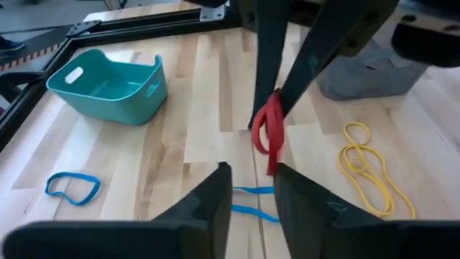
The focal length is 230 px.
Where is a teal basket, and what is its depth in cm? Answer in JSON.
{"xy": [113, 91], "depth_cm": 39.2}
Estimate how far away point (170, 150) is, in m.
0.299
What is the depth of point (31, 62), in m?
2.289
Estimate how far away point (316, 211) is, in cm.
6.3
